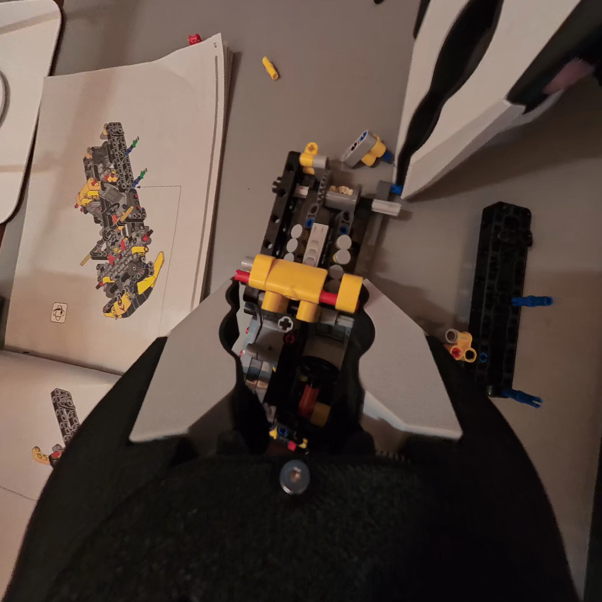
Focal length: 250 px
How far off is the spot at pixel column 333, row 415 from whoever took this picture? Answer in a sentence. The depth of the spot at pixel column 333, row 415 is 127 millimeters.
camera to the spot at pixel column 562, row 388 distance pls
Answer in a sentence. The camera is separated from the spot at pixel column 562, row 388 by 136 millimeters.
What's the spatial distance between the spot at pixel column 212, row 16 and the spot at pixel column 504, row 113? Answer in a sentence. The spot at pixel column 212, row 16 and the spot at pixel column 504, row 113 sit about 242 millimeters from each other.
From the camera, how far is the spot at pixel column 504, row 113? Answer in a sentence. Relative to the camera, the spot at pixel column 504, row 113 sits at a depth of 97 millimeters.
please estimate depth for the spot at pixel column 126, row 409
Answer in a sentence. The distance between the lens and the spot at pixel column 126, row 409 is 66 millimeters.
